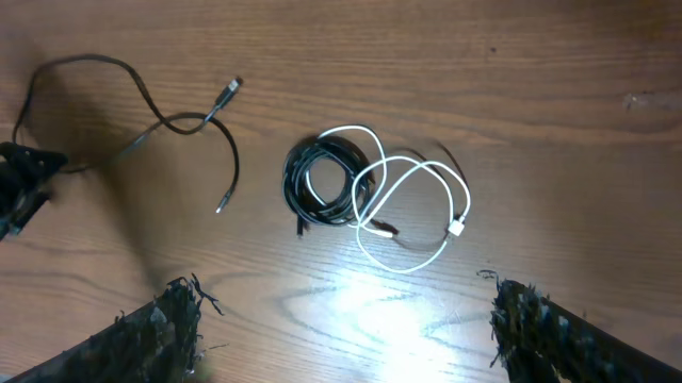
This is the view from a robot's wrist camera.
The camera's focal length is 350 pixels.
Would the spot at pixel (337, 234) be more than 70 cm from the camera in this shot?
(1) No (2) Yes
1
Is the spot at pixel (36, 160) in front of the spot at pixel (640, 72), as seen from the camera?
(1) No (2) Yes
1
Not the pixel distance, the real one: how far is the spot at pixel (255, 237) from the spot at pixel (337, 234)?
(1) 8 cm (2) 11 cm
2
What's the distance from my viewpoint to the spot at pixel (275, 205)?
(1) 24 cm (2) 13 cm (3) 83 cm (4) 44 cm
4
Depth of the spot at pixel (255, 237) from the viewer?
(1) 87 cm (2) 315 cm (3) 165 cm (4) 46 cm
4
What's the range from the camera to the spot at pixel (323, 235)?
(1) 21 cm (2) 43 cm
2
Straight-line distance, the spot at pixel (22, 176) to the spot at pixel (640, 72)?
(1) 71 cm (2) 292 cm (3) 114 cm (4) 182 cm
1
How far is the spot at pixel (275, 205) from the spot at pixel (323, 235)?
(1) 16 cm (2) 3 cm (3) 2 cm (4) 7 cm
4
